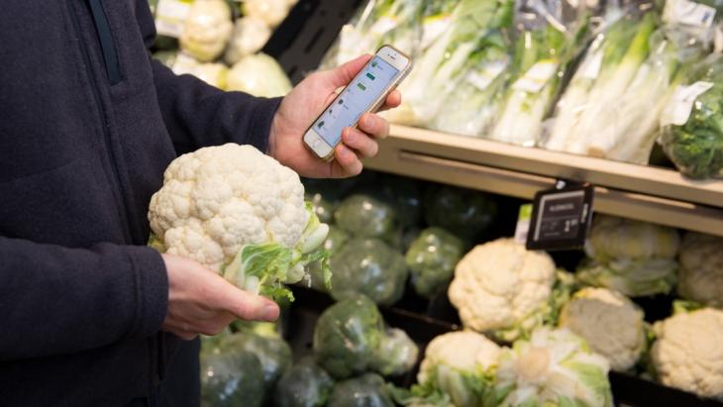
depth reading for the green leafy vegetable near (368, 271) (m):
1.79
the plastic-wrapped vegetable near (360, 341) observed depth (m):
1.67
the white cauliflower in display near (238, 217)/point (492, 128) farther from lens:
point (492, 128)
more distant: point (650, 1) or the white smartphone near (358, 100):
point (650, 1)
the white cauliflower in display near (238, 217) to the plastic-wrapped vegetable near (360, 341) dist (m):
0.59
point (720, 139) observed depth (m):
1.43
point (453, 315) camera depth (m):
1.80
